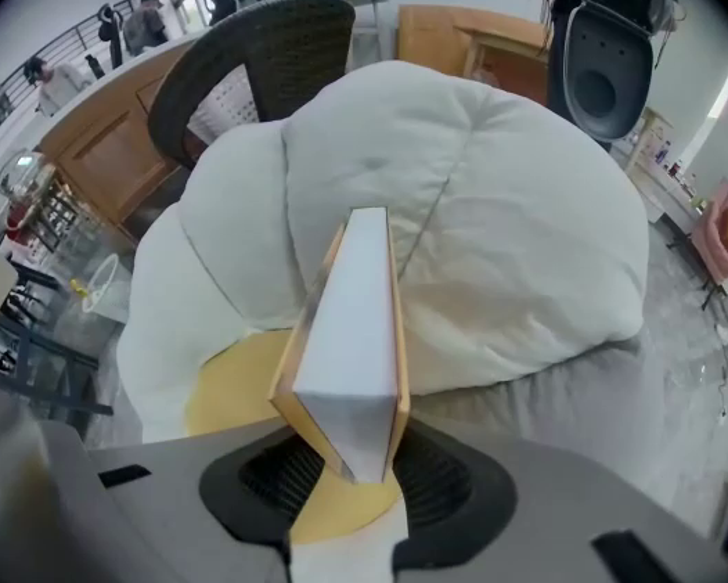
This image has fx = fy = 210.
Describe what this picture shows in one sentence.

A gripper holds a thick white block with tan covers, like a book, in front of a large puffy white cushion, with chairs, wooden furniture and people in the room behind.

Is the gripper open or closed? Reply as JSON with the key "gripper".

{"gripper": "closed"}

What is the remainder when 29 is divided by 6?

The remainder is 5.

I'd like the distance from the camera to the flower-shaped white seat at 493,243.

16.8 centimetres

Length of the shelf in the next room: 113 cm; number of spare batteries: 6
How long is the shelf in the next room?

113 cm

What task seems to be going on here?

Moving a book-like object at a cushion

